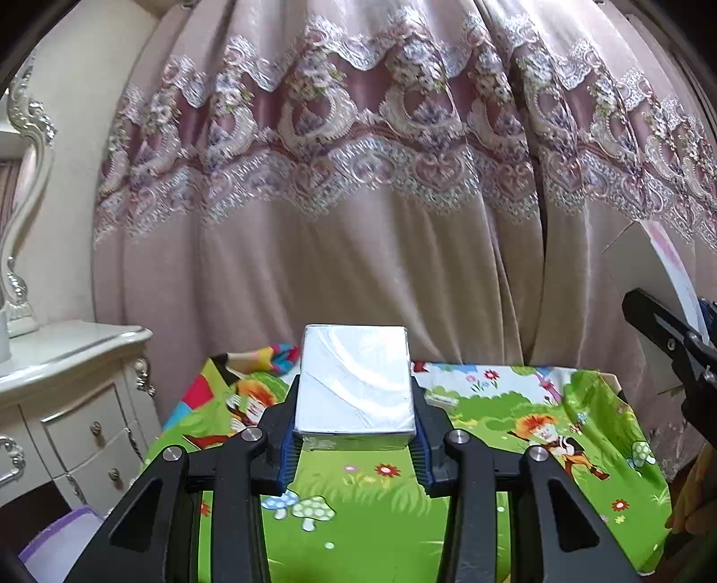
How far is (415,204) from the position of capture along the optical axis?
59.4 cm

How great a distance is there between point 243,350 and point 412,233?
52.3 cm

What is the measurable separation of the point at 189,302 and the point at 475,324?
2.526 feet

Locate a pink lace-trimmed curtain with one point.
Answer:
(359, 201)

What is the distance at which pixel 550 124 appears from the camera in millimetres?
419

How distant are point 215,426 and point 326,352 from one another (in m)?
0.408

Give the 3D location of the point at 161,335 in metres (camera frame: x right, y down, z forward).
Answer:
(-0.531, 0.072, 0.631)

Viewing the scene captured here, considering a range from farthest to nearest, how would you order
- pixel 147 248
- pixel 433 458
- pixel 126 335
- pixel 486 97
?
pixel 147 248
pixel 486 97
pixel 126 335
pixel 433 458

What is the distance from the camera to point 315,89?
0.515 meters

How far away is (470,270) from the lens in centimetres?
61.3

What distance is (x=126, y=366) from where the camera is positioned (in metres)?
0.427

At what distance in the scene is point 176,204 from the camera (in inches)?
24.65

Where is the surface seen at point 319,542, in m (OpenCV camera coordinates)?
(-0.041, 0.275, 0.240)

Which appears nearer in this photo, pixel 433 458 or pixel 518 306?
pixel 433 458

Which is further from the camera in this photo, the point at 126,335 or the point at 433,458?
the point at 126,335

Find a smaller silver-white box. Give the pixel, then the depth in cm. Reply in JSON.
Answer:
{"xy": [356, 381], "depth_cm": 9.4}

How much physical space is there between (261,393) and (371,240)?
0.421 meters

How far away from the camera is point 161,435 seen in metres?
0.317

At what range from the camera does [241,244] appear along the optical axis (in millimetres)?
645

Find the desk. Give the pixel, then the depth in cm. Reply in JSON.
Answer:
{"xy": [516, 417], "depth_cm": 50.3}
